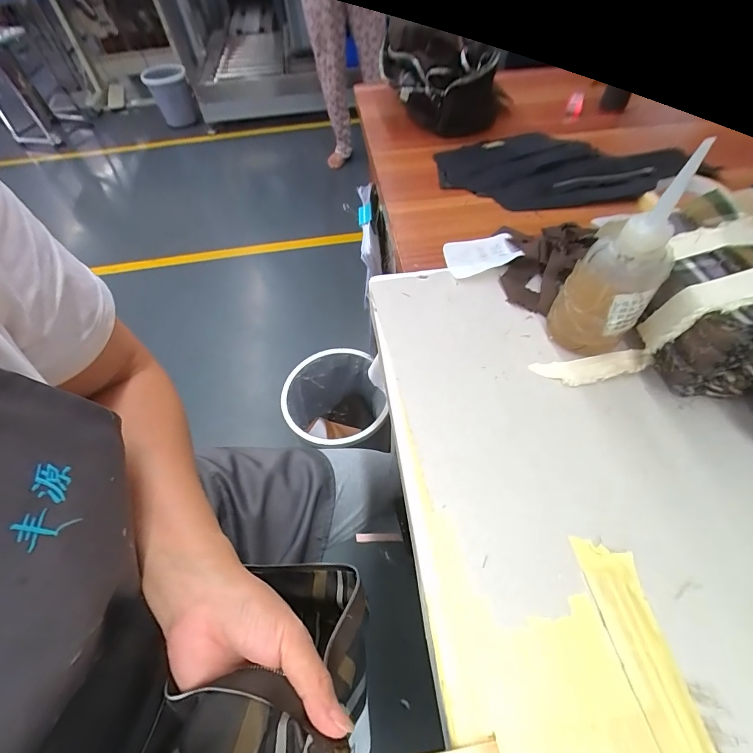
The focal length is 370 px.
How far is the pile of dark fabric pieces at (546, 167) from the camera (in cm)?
56.0
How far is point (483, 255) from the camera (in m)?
0.439
